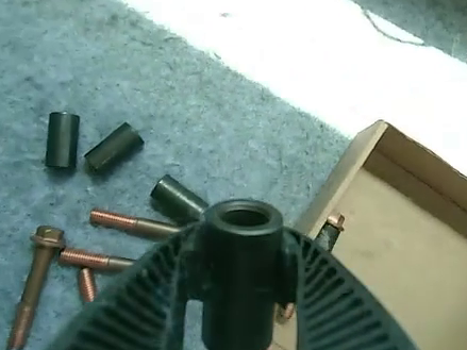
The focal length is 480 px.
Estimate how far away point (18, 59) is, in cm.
31.2
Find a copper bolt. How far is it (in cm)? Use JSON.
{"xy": [48, 238], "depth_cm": 28.4}
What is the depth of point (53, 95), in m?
0.312
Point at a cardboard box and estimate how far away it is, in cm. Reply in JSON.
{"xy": [466, 271], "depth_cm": 33.0}
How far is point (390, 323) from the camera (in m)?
0.089
